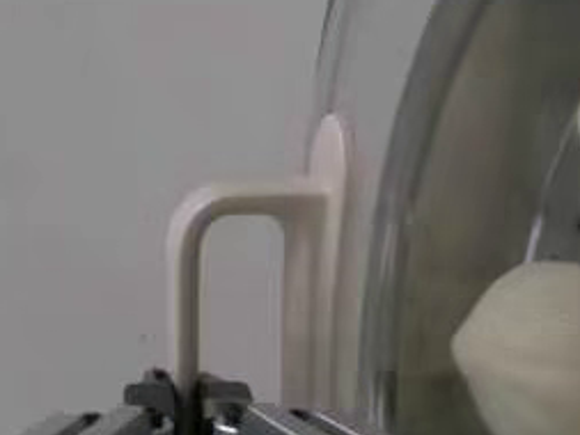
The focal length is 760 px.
In terms of distance from the camera, does pixel (81, 133) exceed pixel (574, 417)?
yes
Measure the straight-line distance from pixel (30, 406) to pixel (574, 335). Measure in centimetres.
about 37.4 centimeters
What depth would a depth sensor at the camera report for pixel (44, 209) (centimetres)?
about 50.7 centimeters
Can you tell me which is farther away, pixel (574, 335) or pixel (51, 227)?
pixel (51, 227)
